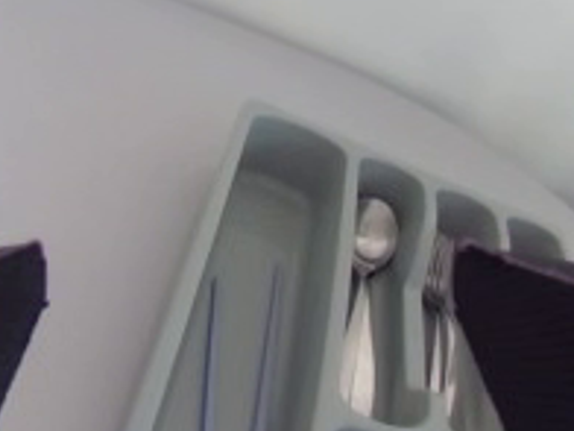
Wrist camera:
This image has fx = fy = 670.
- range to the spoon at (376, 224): 0.484 meters
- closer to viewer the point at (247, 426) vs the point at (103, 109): The point at (247, 426)
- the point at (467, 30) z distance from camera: 0.722 meters
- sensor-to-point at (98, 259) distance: 0.393 meters
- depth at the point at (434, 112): 0.741 meters
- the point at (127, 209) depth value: 0.435 meters
